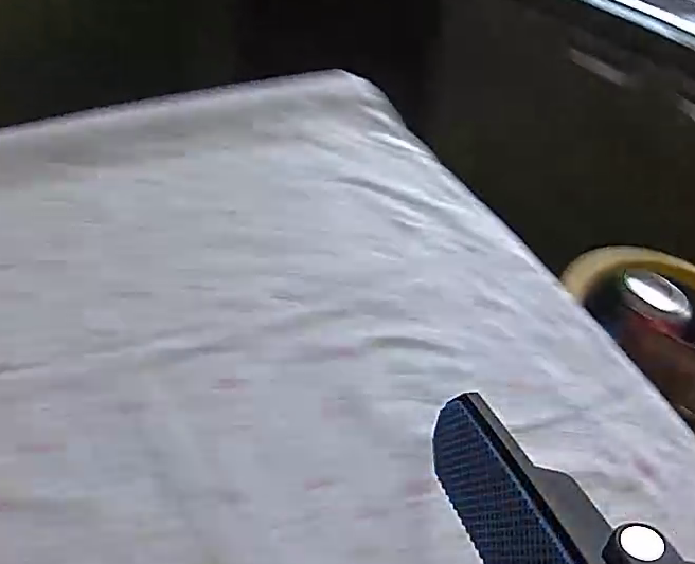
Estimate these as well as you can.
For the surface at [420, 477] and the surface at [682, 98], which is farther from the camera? surface at [682, 98]
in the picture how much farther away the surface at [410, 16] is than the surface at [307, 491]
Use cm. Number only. 79.3
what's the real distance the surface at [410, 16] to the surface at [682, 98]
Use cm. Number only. 51.0
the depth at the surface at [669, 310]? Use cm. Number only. 50.9
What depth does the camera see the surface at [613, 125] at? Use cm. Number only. 86.0
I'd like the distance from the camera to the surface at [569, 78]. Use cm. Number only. 88.6
